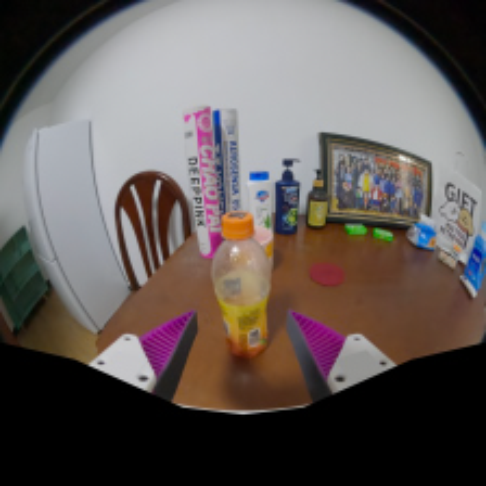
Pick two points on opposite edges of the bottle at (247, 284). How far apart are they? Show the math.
Physical size ≈ 5.7 cm
Edge pixels: (213, 284), (270, 284)
Apparent size = 270 - 213 = 57 px
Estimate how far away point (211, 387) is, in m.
0.204
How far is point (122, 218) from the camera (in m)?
0.958
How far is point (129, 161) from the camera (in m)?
0.818
